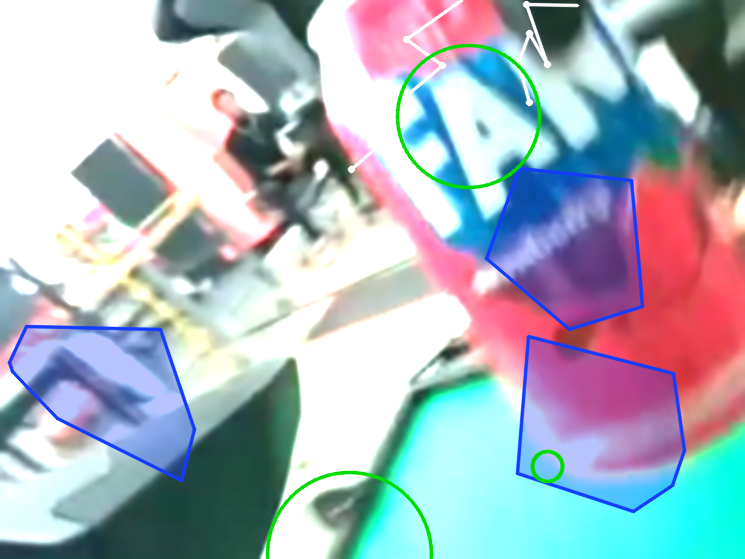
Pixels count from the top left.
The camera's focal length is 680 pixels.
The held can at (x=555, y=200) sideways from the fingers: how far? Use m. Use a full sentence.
Relative to the jaws, the side-to-side position of the held can at (x=555, y=200) is 0.007m to the right.
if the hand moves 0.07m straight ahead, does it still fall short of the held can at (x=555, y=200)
No
